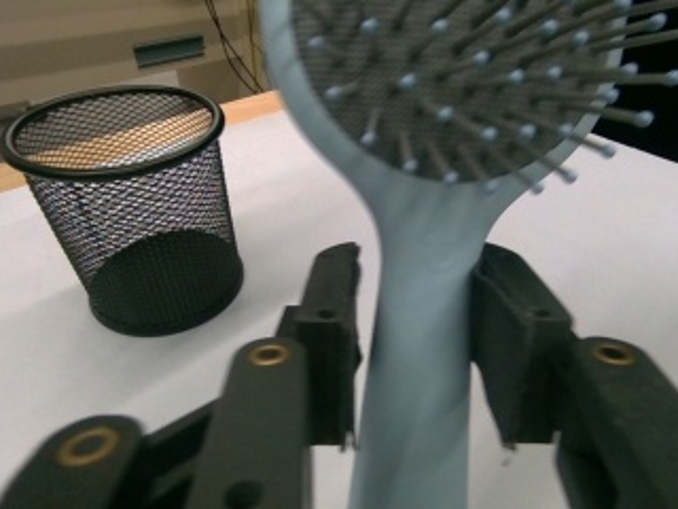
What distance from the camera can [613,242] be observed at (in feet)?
0.987

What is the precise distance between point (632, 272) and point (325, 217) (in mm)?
202

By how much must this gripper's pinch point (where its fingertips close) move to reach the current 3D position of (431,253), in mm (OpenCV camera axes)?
(0, -8, -28)

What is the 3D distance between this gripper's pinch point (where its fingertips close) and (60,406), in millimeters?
179

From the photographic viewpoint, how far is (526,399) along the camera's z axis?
0.237 feet

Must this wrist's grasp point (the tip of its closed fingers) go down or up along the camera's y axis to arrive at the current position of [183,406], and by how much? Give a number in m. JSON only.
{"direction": "down", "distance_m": 0.060}

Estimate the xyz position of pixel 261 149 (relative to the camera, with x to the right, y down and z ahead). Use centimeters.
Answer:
(-6.6, -9.0, 40.1)

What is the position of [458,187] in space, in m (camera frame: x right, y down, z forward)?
(0.022, -0.012, 0.082)

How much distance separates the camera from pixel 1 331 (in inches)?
9.53

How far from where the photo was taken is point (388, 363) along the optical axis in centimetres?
8.7

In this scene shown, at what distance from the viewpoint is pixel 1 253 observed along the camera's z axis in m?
0.290

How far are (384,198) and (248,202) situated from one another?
0.264 meters

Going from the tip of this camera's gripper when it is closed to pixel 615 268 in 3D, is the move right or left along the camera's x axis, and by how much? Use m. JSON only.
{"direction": "right", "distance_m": 0.159}

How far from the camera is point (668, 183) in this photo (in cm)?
36.3

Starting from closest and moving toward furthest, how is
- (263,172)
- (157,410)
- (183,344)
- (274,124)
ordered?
(157,410) < (183,344) < (263,172) < (274,124)

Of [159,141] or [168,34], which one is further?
[168,34]

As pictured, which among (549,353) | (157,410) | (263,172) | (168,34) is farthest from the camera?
(168,34)

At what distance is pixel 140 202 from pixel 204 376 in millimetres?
85

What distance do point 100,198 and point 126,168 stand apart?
0.017 m

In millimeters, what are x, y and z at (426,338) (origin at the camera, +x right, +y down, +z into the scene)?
(17, 16, 86)

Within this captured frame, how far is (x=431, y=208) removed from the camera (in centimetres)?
8.3

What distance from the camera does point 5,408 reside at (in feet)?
0.683

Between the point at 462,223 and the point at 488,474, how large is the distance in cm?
14.2

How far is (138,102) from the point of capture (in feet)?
0.792

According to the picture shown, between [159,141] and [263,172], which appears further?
[263,172]

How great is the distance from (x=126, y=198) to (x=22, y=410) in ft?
0.348

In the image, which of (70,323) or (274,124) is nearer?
(70,323)
